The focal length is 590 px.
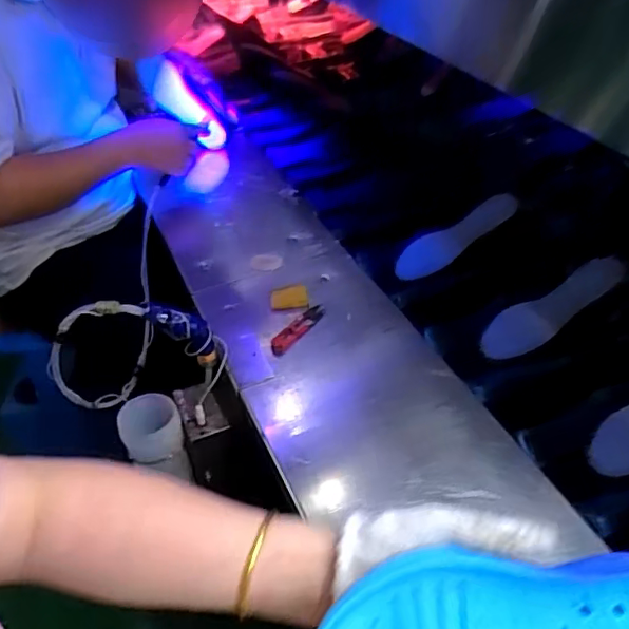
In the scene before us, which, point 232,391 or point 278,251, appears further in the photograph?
point 278,251

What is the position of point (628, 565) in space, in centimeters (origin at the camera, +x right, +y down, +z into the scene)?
(17.6, 14.1, 33.4)

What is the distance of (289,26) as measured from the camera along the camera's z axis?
6.643 feet

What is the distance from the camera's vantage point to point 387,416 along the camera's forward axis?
666 mm

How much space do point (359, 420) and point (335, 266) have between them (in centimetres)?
28.7

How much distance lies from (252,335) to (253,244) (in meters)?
0.230

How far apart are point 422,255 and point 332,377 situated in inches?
12.78

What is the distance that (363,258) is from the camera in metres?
0.957

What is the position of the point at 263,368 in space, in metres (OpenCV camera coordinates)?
(-0.062, 0.066, 0.712)

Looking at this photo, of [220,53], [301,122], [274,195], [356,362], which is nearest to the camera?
[356,362]

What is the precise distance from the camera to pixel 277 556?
0.352 m

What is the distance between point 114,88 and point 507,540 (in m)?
1.236

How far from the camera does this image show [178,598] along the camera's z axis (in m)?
0.354

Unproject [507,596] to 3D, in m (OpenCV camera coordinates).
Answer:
(0.105, 0.154, 0.322)

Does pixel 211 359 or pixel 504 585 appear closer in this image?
pixel 504 585

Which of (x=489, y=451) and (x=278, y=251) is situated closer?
(x=489, y=451)

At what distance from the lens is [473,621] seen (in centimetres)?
31.9

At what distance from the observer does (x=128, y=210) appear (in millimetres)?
1094

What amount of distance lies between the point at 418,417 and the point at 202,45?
1.647 metres

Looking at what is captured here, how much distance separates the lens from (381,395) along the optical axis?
688 mm

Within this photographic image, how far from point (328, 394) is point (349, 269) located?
24.3cm

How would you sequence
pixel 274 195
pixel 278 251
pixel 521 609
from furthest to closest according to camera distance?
pixel 274 195, pixel 278 251, pixel 521 609

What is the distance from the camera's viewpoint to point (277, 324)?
766 millimetres
